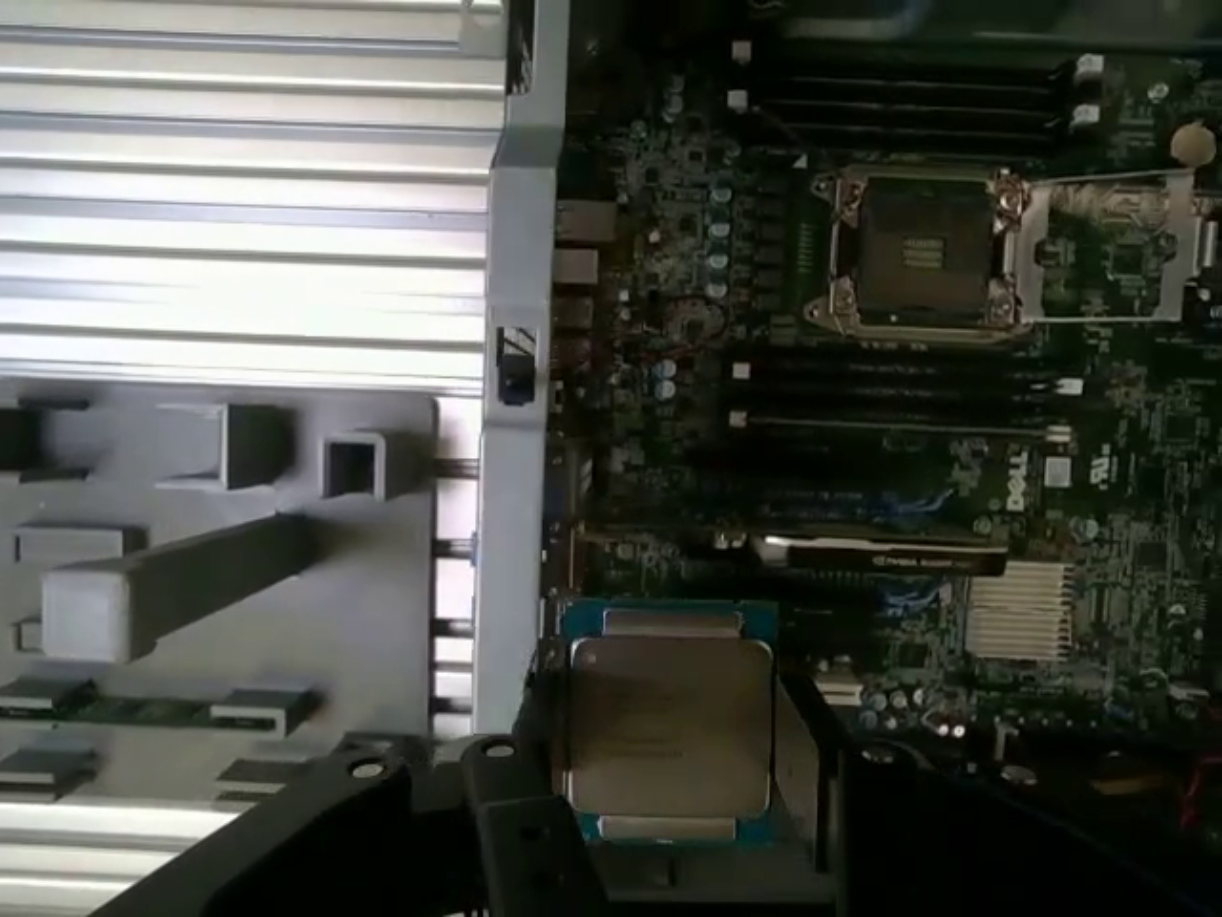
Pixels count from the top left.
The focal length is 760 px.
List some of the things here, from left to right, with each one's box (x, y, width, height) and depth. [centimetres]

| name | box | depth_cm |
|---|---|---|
| green computer motherboard | [546, 42, 676, 703] | 33.7 |
| metal CPU socket | [565, 636, 208, 205] | 15.8 |
| metal CPU socket | [806, 166, 221, 178] | 33.3 |
| silver heatsink | [966, 562, 107, 99] | 33.8 |

